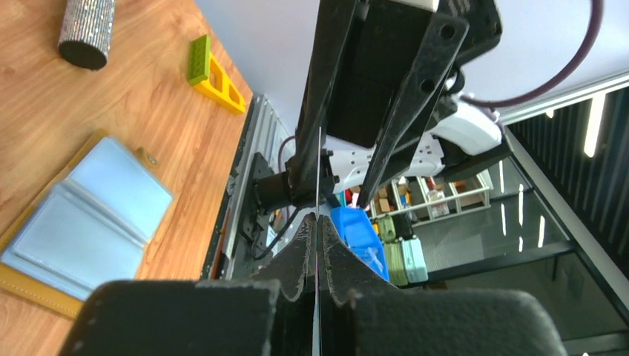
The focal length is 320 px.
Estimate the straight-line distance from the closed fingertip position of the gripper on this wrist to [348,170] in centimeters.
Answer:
37.9

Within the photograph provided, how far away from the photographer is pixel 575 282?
3.749m

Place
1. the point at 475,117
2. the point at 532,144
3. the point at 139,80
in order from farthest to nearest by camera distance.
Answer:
the point at 532,144, the point at 475,117, the point at 139,80

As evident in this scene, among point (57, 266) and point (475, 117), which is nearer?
point (57, 266)

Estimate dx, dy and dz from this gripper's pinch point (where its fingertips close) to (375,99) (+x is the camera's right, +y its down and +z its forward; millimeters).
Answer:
(40, -74, 73)

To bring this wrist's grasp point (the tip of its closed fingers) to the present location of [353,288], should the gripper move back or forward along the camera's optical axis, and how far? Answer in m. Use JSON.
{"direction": "back", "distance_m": 0.080}

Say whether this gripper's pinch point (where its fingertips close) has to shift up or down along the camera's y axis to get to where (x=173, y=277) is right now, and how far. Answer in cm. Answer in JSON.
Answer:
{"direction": "down", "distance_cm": 9.3}

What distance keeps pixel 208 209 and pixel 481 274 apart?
14.817ft

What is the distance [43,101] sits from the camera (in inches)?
10.75

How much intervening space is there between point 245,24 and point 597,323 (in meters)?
4.595

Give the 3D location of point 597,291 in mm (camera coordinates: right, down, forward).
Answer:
(3154, 1251, 3608)

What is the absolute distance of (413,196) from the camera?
16.110ft

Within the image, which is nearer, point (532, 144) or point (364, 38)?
point (364, 38)

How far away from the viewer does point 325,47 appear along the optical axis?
19.3 cm

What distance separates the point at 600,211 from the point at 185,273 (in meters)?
4.565

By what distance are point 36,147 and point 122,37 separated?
0.649ft

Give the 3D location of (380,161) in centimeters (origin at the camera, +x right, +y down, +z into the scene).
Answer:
(3.3, -1.1, 17.7)

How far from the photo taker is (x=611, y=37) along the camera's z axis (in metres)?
0.686

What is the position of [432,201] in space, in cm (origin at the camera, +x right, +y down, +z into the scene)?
(162.6, 29.3, 466.3)

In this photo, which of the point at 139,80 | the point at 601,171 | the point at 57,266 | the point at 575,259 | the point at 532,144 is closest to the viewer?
the point at 57,266

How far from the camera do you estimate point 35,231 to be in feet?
0.751

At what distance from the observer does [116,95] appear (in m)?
0.350

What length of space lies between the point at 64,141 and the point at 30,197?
61 mm

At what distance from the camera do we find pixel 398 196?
192.42 inches

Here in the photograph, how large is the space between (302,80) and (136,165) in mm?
516

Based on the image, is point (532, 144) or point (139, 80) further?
point (532, 144)

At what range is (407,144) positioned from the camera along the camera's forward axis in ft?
0.688
